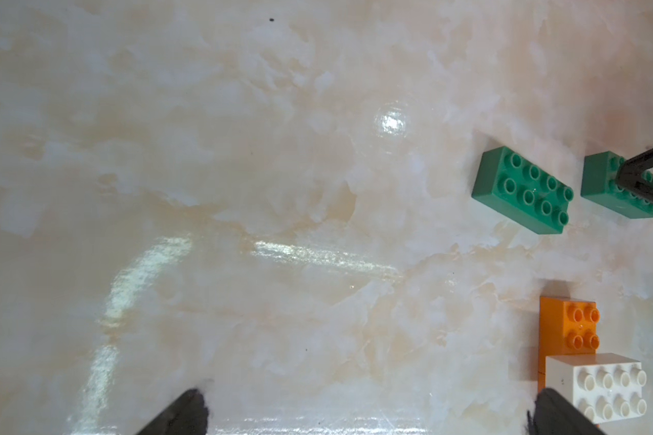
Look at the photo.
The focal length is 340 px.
Right now, the white brick at 600,387 is 18cm from the gripper tips.
